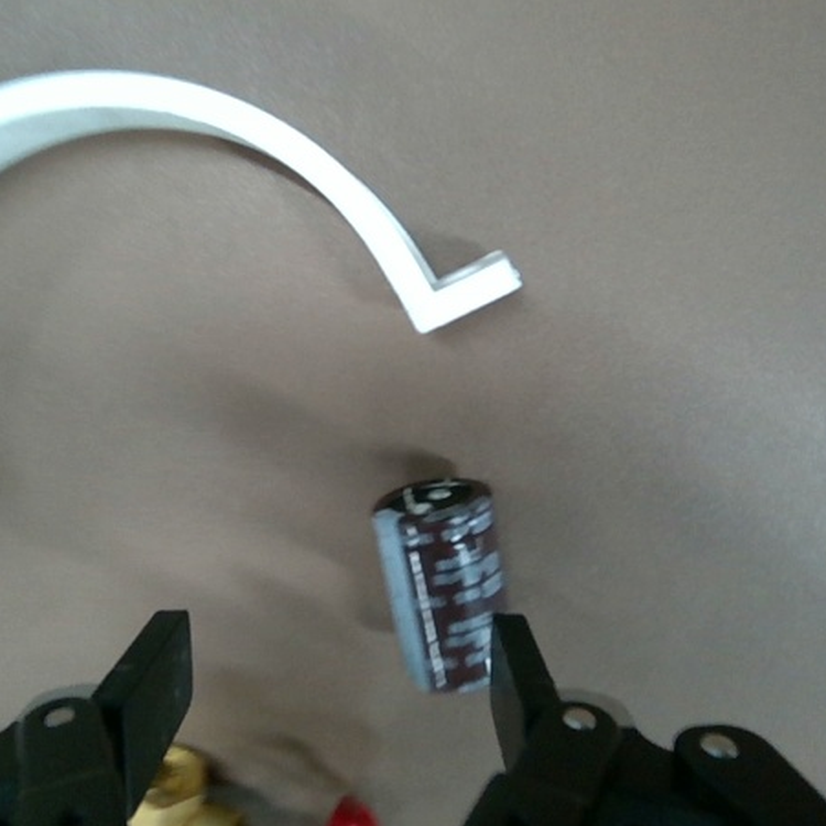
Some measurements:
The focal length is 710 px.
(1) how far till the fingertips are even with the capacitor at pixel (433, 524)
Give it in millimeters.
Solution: 10
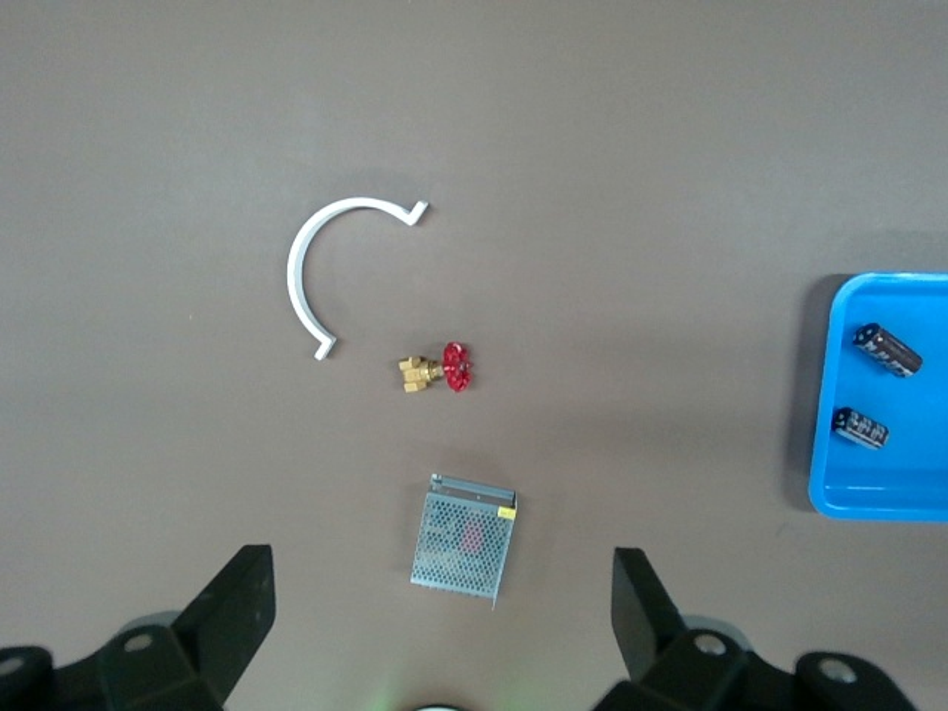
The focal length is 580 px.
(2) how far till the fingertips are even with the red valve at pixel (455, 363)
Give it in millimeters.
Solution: 426
